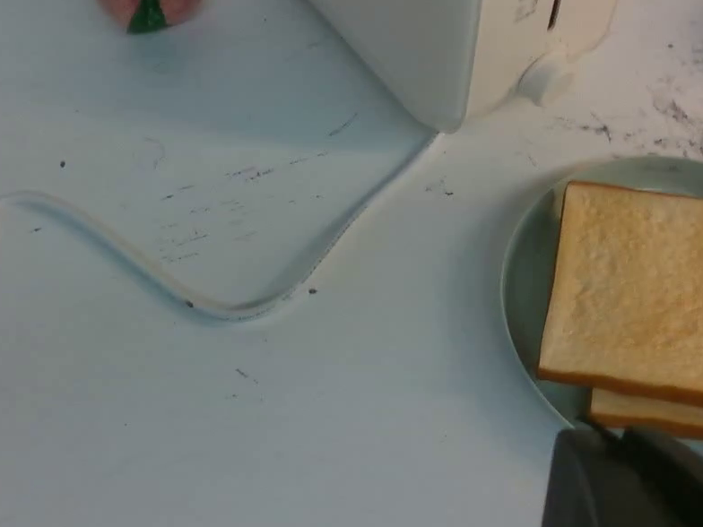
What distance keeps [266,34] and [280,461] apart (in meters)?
0.275

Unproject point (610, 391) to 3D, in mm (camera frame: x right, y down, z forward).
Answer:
(121, 60, 389)

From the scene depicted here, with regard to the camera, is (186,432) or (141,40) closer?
(186,432)

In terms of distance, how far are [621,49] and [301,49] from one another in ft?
0.655

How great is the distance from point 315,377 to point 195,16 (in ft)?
0.852

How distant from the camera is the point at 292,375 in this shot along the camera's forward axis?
411 millimetres

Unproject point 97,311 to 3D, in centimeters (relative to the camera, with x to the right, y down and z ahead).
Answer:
(-13.6, 2.6, 42.4)

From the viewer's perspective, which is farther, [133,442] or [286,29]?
[286,29]

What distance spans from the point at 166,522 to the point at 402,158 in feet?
0.789

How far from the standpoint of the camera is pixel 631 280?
41.4 cm

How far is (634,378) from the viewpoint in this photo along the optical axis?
15.06 inches

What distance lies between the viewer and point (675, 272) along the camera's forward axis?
41.4 cm

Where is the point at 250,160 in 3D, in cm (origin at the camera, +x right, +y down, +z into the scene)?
(-5.9, -6.0, 47.3)

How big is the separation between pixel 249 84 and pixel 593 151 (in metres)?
0.209

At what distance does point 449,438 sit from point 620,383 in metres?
0.083

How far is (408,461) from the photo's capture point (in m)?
0.392

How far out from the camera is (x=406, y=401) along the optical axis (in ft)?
1.333

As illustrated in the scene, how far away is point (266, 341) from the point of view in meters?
0.419

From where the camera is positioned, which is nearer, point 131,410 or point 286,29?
point 131,410

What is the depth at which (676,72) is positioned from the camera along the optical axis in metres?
0.516

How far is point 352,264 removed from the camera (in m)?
0.443
